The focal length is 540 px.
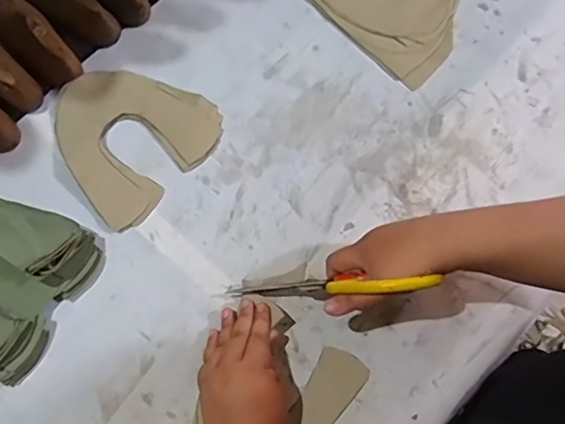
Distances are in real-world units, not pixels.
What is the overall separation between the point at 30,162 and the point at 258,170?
0.26m

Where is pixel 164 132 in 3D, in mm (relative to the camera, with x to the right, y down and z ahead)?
(-134, -87, 625)

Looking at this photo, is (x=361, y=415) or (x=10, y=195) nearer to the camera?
(x=361, y=415)

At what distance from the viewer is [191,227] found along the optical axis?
1.946 feet

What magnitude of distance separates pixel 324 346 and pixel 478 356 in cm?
16.0

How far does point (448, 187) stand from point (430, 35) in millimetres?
189

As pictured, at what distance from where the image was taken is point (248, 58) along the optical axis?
0.66m

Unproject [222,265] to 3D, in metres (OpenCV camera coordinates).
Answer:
(-0.065, 0.059, 0.580)

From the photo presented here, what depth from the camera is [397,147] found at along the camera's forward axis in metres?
0.63

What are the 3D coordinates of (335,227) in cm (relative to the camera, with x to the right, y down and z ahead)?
(5.8, 2.0, 59.8)

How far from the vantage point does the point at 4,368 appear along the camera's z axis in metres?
0.51

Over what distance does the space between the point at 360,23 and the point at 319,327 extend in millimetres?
363

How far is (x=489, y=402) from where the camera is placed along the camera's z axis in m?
0.33

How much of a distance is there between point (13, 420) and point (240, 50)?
1.562 ft

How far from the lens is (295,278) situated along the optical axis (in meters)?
0.58

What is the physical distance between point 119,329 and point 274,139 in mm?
271

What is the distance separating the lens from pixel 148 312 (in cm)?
55.8

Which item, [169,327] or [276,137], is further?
[276,137]

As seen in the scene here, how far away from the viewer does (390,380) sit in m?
0.54

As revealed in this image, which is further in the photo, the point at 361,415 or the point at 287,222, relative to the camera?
the point at 287,222

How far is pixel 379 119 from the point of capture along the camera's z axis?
64.4 cm
